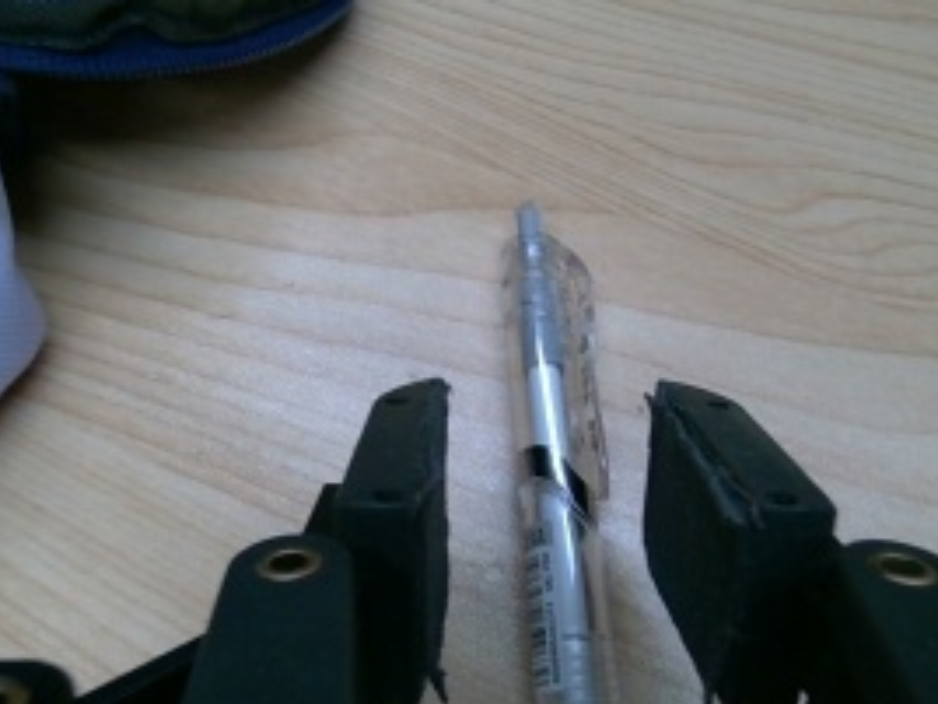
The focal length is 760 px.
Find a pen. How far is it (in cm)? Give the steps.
Pixel: (551, 309)
Edge pixels: (524, 525), (593, 520)
Size in the image = sqrt((593 - 524)^2 + (525 - 520)^2) = 69 px
Actual size ≈ 1.1 cm
Depth = focal length * actual size / size in the image = 760 * 1.1 / 69 = 12.1 cm
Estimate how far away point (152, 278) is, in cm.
14.6
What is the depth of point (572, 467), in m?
0.119
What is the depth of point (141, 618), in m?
0.116
